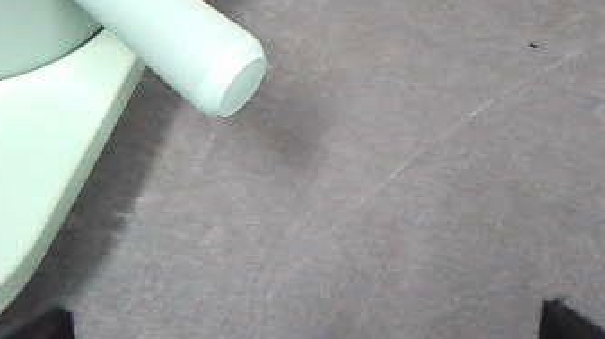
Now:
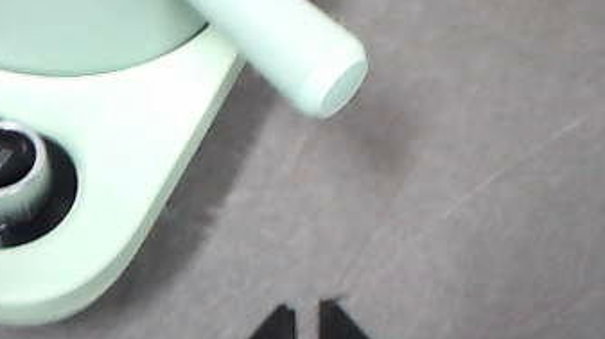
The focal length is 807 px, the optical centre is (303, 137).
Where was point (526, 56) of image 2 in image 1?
[432, 44]
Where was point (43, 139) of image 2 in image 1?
out of view
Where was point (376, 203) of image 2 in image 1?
[289, 198]
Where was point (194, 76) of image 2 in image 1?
[92, 78]
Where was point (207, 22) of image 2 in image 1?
[100, 23]
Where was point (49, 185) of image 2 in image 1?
out of view
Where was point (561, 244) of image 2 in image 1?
[471, 227]
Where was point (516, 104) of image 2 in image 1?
[423, 92]
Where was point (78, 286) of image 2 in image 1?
out of view
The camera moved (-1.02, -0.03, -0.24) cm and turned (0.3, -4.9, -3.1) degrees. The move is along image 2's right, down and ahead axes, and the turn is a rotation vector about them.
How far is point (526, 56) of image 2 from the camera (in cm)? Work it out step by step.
Match in image 1: (432, 44)
Lens distortion: small
Corrected for the turn = (432, 44) rotated by (-0.3, 4.9, 3.1) degrees = (509, 56)
Disparity in x = 509 - 526 = -17 px
Pixels from centre = 509 - 303 = 206 px
Depth = (focal length * move right - pixels from centre * move ahead) / disparity = (807 * (-1.02) - 206 * (-0.24)) / (-17) = (-823.14 - (-49.44)) / (-17) = -773.7 / (-17) = 45.5 cm
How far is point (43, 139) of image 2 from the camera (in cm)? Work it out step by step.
Match in image 1: out of view, so can't triangulate
Depth: about 30.8 cm
